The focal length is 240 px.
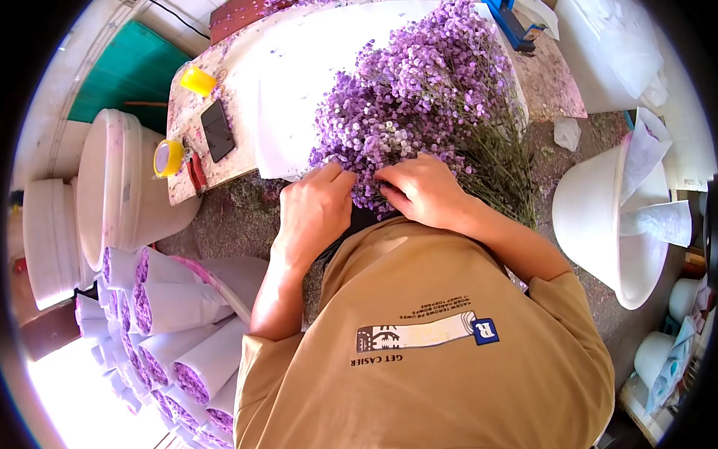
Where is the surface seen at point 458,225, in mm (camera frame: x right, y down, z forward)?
(131, 1, 290)

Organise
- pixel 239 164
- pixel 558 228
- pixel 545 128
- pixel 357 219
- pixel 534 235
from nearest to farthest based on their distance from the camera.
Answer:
1. pixel 534 235
2. pixel 357 219
3. pixel 239 164
4. pixel 558 228
5. pixel 545 128

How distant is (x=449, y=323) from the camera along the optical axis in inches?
7.99

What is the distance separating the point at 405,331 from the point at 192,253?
5.163 ft

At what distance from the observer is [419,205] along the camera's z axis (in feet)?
0.951

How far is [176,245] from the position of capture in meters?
1.337

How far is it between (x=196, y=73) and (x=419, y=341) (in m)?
0.711

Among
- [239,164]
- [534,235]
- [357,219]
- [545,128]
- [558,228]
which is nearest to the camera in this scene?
[534,235]

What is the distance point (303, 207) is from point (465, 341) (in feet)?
0.742

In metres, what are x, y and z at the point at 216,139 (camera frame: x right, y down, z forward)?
(-0.980, -0.592, 1.318)

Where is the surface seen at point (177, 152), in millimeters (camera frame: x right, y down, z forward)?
(-500, -204, 480)

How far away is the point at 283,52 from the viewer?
1.424 ft

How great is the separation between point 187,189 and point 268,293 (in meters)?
0.446

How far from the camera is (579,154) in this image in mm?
952

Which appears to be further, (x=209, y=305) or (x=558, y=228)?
(x=558, y=228)

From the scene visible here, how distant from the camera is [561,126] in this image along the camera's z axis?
34.72 inches

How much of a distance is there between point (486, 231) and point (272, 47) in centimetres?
62.3

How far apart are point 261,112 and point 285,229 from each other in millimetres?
337

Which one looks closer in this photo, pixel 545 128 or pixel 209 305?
pixel 209 305

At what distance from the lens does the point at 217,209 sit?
4.021ft

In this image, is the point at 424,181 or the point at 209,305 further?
the point at 209,305

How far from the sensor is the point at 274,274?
299 mm

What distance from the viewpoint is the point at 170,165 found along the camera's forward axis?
471mm
